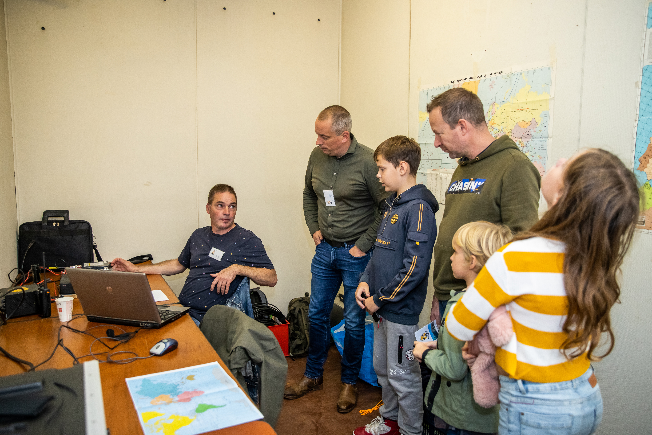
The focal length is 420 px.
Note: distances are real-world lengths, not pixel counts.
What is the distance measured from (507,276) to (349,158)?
1812 mm

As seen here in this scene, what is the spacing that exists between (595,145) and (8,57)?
352 centimetres

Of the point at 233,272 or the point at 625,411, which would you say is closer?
the point at 625,411

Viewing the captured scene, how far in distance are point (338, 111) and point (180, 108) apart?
1401 millimetres

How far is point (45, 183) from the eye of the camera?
2.96m

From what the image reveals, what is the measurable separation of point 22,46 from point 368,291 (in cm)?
282

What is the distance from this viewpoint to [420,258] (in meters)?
1.95

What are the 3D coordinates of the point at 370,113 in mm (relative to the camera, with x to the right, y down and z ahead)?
(360, -850, 3426)

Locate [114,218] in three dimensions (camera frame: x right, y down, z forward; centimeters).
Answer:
(-160, 1, 317)

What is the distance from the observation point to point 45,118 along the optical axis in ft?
9.58

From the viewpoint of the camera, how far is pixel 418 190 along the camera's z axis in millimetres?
2062

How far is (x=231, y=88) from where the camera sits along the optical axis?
346 cm

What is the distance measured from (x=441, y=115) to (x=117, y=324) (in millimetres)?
1627

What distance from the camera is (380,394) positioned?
2.72 m

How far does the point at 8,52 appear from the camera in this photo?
280cm

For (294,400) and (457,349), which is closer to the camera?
(457,349)

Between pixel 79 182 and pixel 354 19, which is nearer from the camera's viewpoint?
pixel 79 182

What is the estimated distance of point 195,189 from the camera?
3414mm

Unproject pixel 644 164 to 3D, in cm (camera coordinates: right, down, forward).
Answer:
(128, -21, 168)

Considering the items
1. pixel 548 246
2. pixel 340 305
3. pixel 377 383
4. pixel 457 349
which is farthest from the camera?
pixel 340 305

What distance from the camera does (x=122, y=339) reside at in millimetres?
1583

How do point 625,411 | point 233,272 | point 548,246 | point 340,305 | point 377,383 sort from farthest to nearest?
point 340,305 → point 377,383 → point 233,272 → point 625,411 → point 548,246

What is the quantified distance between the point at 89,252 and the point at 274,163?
1.58 m
